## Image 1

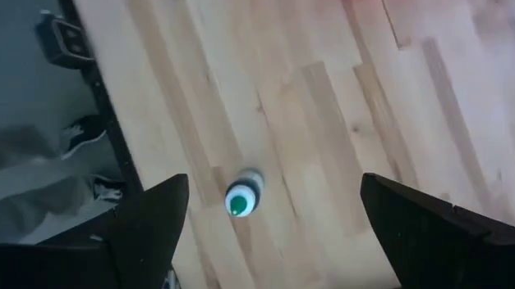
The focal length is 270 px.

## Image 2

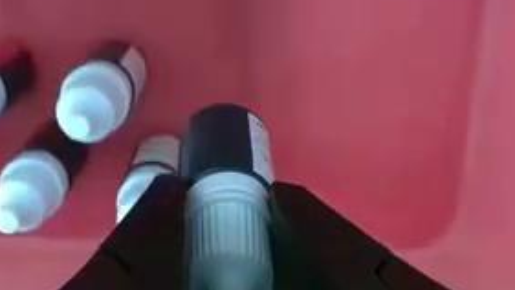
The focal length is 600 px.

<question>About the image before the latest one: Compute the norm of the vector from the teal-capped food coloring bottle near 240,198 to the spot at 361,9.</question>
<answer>26.0 cm</answer>
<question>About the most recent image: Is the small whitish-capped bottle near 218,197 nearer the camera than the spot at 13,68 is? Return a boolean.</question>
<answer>True</answer>
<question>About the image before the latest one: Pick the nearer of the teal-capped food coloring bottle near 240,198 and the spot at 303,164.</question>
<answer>The teal-capped food coloring bottle near 240,198</answer>
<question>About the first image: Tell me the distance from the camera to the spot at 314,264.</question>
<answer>33.8 cm</answer>
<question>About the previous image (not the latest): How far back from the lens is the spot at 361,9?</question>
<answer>31.3 cm</answer>
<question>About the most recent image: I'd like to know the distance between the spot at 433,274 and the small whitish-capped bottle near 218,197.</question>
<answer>13.0 cm</answer>
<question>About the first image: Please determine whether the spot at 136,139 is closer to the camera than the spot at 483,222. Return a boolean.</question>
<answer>False</answer>
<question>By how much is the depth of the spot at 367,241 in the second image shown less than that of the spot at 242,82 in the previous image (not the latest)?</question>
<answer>24.7 cm</answer>
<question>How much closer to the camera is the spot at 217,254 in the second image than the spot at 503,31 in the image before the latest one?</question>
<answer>21.2 cm</answer>
